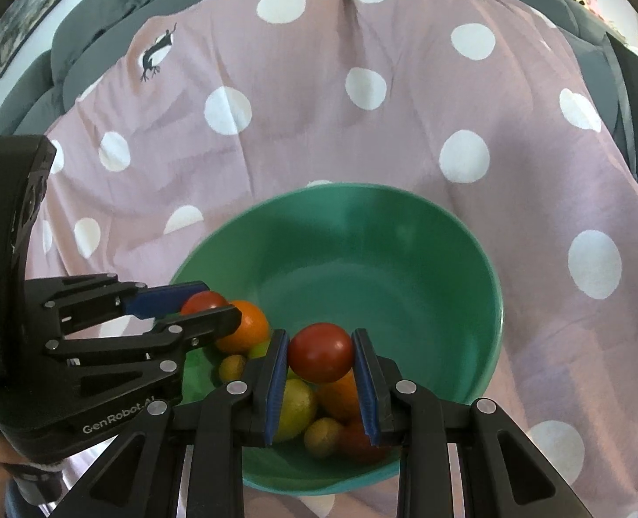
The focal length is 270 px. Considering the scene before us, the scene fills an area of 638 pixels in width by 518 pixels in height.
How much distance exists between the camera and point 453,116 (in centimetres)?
27.3

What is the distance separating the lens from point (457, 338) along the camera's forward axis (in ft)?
0.48

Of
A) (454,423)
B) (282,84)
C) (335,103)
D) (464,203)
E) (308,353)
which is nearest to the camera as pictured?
(454,423)

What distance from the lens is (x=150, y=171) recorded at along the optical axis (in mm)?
339

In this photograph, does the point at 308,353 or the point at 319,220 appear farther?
the point at 319,220

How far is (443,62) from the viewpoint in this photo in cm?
26.3

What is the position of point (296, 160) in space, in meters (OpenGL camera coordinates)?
(-0.031, 0.138, -0.362)

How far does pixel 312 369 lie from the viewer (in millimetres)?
105

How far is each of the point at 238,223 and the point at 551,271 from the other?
0.967ft

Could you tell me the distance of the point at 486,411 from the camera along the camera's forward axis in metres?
0.06

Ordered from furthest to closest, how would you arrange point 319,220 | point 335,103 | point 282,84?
point 335,103 > point 282,84 > point 319,220

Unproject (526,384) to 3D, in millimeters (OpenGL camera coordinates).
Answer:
(164, -97, -149)

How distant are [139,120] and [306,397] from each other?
1.358ft

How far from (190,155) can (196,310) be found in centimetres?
28.5

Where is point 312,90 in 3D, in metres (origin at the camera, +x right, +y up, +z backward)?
(-0.010, 0.231, -0.320)

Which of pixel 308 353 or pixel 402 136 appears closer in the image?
pixel 308 353

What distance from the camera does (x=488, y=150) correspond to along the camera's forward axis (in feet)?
0.82

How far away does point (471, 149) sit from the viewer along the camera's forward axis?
26.4cm

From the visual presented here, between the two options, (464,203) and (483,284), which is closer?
(483,284)

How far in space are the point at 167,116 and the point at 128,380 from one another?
365 millimetres

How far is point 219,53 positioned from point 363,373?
396 mm

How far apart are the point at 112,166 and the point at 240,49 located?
0.27 meters

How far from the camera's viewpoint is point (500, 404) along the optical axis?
0.476 ft
